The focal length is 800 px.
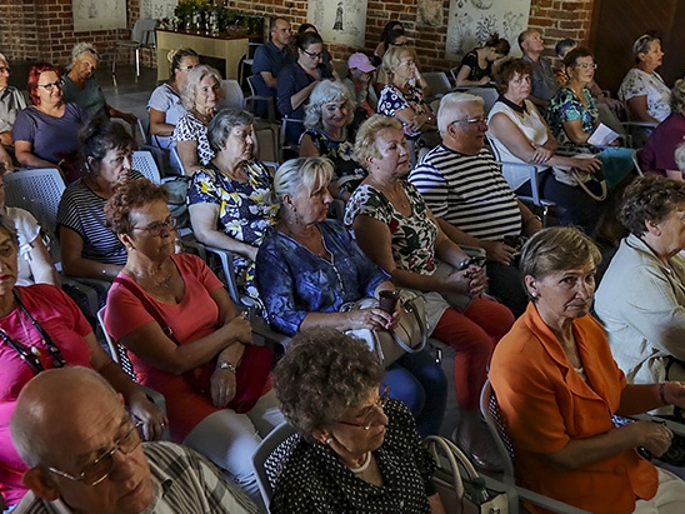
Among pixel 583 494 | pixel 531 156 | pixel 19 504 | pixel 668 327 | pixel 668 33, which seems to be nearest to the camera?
pixel 19 504

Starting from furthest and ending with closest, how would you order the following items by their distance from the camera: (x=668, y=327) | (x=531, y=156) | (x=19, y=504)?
(x=531, y=156)
(x=668, y=327)
(x=19, y=504)

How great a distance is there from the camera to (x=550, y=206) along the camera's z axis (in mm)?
5045

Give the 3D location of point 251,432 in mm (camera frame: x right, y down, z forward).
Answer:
(-264, 506, 2311)

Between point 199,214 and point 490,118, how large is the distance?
2.15 meters

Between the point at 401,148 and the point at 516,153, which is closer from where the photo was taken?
the point at 401,148

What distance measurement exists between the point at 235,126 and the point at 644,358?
1.85 metres

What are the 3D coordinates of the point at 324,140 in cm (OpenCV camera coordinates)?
(-11, -70, 480)

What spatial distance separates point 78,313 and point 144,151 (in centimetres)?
196

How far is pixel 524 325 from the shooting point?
2.16m

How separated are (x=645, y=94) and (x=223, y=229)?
4162 millimetres

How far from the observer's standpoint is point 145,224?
2.46 metres

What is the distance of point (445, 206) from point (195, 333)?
1574mm

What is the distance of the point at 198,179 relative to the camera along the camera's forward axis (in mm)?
3429

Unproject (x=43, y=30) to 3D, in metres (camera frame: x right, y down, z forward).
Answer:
(-3.98, -3.01, 10.19)

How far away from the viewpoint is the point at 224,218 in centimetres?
343

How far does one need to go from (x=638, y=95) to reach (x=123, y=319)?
5099mm

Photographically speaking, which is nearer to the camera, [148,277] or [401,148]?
[148,277]

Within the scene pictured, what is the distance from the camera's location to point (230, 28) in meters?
9.09

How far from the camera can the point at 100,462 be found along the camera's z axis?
1465 mm

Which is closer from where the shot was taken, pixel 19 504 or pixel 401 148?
pixel 19 504

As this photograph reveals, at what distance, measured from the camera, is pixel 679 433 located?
94.5 inches

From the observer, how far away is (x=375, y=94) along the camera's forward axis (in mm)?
6380
